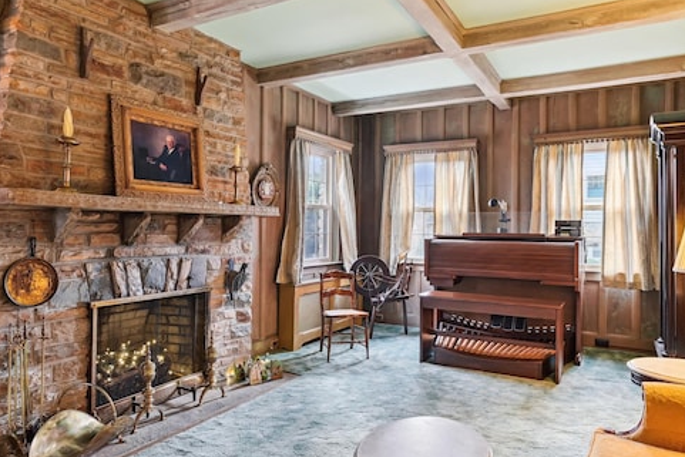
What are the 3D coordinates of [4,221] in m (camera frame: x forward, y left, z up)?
(2.70, 1.91, 0.04)

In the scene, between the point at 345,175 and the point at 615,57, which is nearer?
the point at 615,57

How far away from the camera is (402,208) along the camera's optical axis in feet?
20.9

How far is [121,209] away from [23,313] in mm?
818

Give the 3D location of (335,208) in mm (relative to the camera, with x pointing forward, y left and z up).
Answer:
(6097, 87, 254)

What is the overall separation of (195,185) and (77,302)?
1263 millimetres

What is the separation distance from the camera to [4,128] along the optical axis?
2.70 metres

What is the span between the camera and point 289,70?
4.70 metres

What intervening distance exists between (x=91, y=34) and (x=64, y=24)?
17cm

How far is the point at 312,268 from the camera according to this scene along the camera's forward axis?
572 cm

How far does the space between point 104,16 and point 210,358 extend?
2.64m

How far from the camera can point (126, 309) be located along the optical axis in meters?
3.46

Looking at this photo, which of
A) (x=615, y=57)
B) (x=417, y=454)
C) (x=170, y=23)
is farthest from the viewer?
(x=615, y=57)

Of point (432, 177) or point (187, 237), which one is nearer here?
point (187, 237)

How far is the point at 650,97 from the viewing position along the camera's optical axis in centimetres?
509

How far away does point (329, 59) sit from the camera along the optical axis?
176 inches

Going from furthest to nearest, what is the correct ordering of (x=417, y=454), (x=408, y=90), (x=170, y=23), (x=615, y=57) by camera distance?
(x=408, y=90), (x=615, y=57), (x=170, y=23), (x=417, y=454)

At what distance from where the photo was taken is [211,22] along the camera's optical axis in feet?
12.1

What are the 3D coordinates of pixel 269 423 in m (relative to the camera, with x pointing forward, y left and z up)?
(3.20, 0.50, -1.34)

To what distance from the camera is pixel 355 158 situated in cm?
677

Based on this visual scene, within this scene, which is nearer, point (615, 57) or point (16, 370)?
point (16, 370)

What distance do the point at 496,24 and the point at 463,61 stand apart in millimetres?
475

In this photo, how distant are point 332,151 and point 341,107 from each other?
0.59 meters
